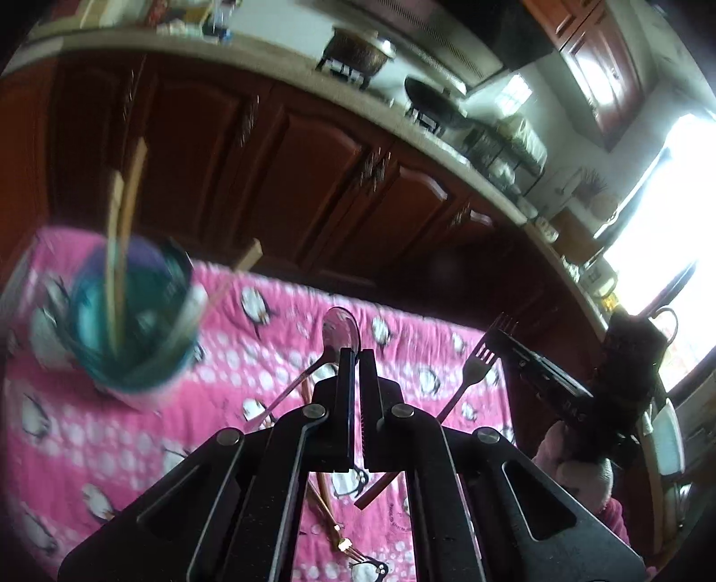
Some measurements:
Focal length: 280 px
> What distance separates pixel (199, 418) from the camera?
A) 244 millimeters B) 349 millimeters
A
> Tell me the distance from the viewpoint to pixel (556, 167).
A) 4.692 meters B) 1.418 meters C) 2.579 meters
B
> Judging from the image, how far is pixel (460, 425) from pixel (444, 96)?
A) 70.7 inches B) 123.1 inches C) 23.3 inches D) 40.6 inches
D
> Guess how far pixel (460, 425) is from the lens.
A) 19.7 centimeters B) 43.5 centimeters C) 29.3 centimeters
B
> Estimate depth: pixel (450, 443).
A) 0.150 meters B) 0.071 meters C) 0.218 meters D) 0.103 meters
B
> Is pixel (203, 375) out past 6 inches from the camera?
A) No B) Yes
B
